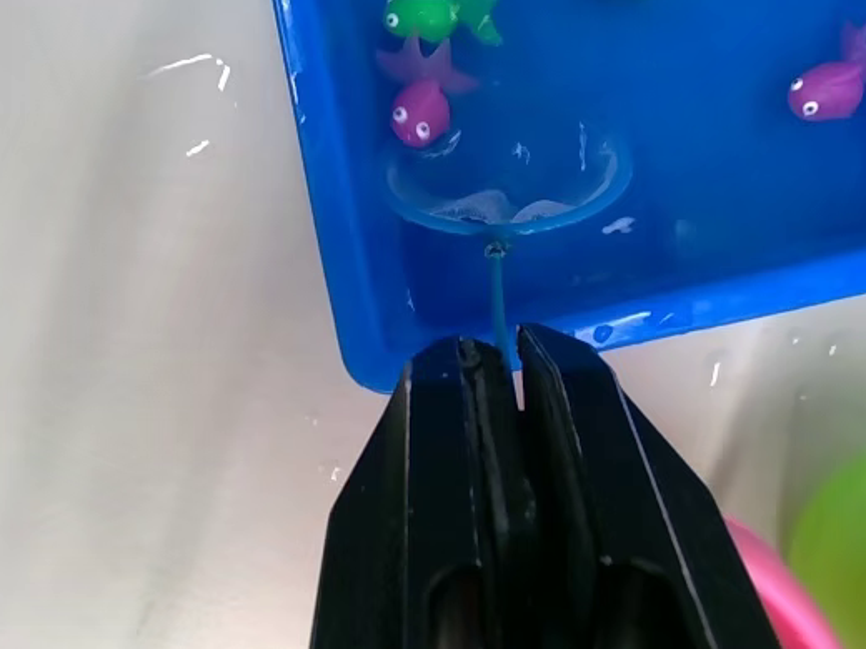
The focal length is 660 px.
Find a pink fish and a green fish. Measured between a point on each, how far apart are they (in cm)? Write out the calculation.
Pink fish: pixel (417, 108), depth ≈ 19.3 cm
Green fish: pixel (440, 12), depth ≈ 19.5 cm
Difference across the image ≈ 3.0 cm
Depth difference = 19.5 - 19.3 = 0.2 cm
Straight-line distance = sqrt(difference across the image^2 + depth difference^2) = sqrt(3.0^2 + 0.2^2) = 3.0 cm
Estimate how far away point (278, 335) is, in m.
0.234
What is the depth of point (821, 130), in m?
0.206
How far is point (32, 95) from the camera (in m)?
0.242
